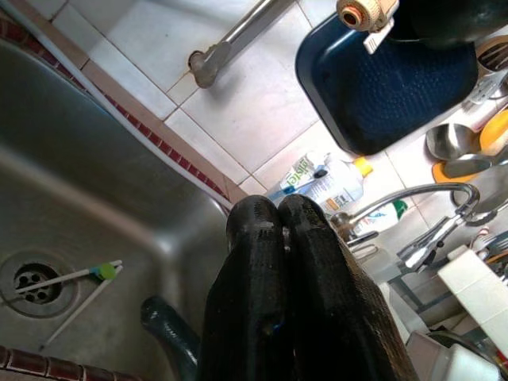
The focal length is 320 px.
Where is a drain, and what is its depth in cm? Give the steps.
Location: (30, 267)
Endpoints: (38, 251), (38, 317)
Size in pixels = 317 − 251 = 66 px
Actual size ≈ 7.7 cm
Depth = focal length × actual size ÷ size in pixels = 320 × 7.7 ÷ 66 = 37.3 cm
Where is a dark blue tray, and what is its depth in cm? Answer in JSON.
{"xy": [371, 99], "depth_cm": 52.6}
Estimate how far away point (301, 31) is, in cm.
48.5
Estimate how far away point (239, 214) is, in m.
0.09
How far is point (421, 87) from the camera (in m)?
0.53
